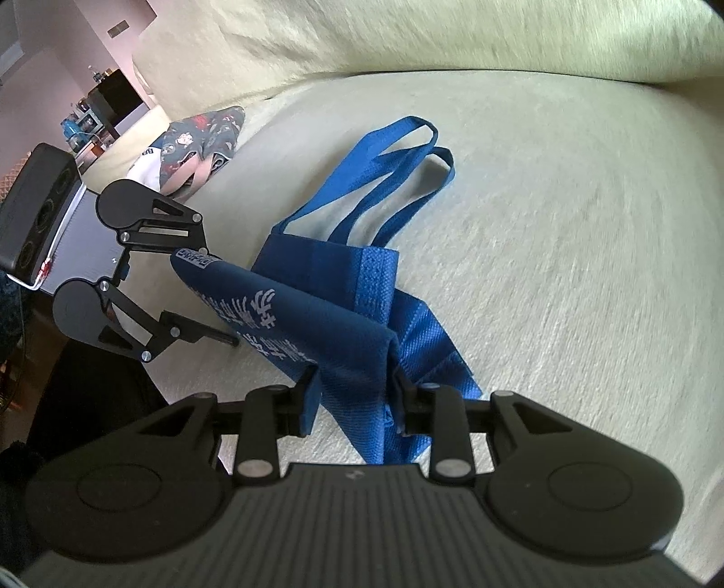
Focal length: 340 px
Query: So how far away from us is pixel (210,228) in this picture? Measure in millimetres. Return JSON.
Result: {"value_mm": 398}
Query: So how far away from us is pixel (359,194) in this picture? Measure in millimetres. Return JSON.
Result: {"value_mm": 314}
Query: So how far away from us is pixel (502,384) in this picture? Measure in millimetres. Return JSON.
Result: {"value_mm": 179}
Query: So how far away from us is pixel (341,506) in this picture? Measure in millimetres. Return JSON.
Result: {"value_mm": 49}
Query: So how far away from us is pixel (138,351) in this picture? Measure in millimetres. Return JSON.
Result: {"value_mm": 180}
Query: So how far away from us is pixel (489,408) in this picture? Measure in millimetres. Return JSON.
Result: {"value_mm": 88}
